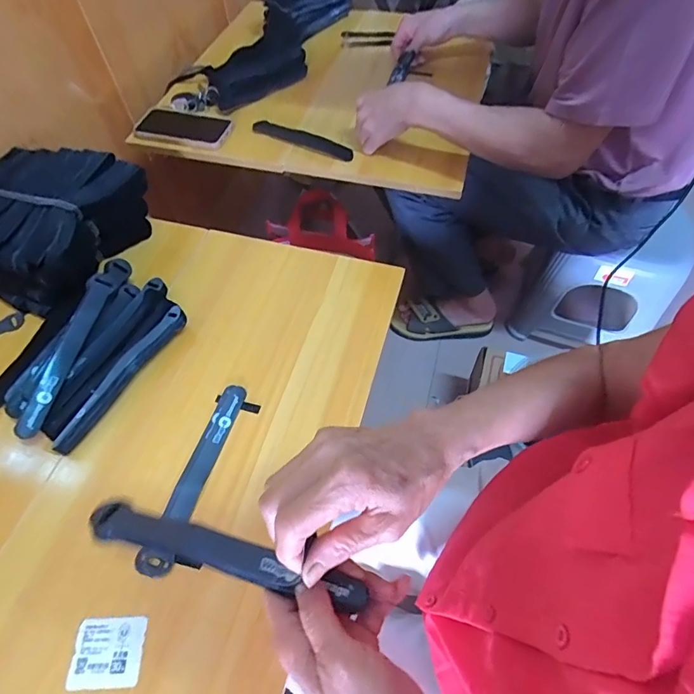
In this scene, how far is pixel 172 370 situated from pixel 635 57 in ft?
2.37

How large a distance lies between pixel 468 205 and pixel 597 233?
0.23 meters

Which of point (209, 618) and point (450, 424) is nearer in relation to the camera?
point (450, 424)

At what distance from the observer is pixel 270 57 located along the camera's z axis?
100.9 cm

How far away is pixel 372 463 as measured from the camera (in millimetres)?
233

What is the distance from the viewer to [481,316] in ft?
3.55

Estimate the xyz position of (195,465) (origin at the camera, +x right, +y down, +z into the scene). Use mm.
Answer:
(-161, 126, 457)

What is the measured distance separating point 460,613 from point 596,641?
16.7cm

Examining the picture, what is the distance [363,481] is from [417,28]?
0.90 meters

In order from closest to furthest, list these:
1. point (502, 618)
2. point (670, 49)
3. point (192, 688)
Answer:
point (502, 618)
point (192, 688)
point (670, 49)

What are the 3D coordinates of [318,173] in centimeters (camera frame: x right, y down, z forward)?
(-4.9, -29.2, 72.4)

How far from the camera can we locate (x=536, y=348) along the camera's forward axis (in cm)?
112.0

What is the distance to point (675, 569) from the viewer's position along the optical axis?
17.7cm

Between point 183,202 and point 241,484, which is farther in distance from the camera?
point 183,202

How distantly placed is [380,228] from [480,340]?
41.5cm

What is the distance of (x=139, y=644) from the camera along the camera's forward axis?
37.4cm

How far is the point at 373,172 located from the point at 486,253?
57.0 centimetres

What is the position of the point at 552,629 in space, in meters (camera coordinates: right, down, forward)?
(0.128, 0.175, 0.267)

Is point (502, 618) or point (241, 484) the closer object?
point (502, 618)

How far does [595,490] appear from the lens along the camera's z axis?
0.27 m

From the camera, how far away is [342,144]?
73.6cm

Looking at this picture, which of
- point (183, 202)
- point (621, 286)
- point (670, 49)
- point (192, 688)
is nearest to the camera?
point (192, 688)

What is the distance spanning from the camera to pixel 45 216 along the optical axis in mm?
517
